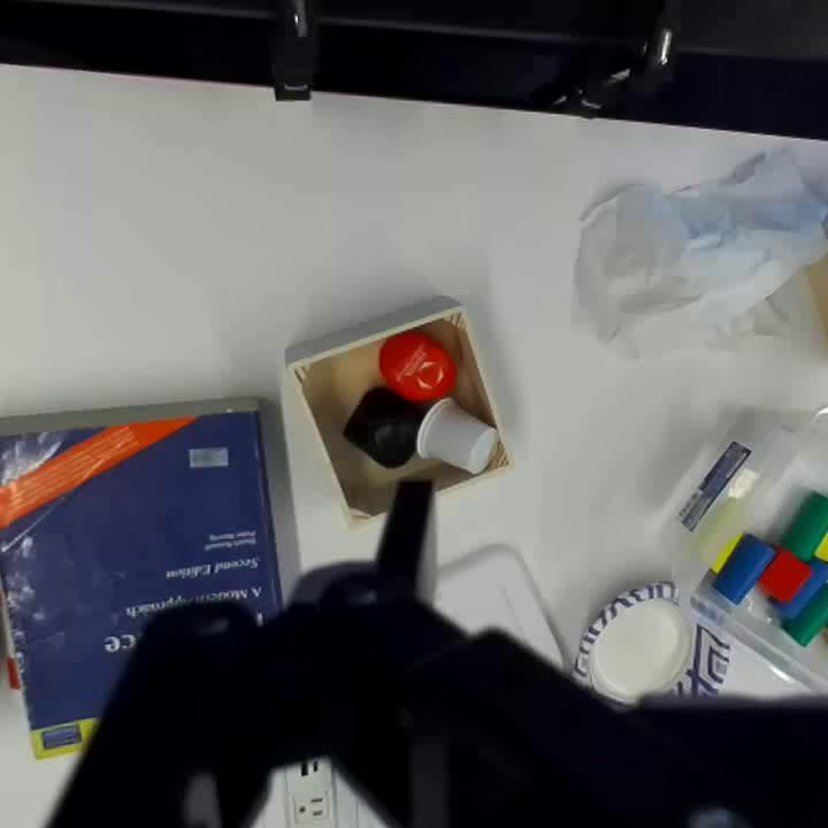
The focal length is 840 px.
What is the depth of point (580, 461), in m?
0.720
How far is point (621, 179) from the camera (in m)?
0.675
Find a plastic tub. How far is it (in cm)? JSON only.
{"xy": [786, 455], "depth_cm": 73.6}
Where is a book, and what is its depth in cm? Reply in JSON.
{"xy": [121, 490], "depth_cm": 57.8}
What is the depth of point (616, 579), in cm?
75.4
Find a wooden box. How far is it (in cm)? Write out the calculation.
Pixel: (336, 360)
Opposite edges: (319, 437), (485, 382)
Span in pixels = √((485 - 319)² + (437 - 382)²) = 175 px
True span ≈ 13.3 cm
Depth = focal length × true span / span in pixels = 840 × 13.3 / 175 = 63.8 cm
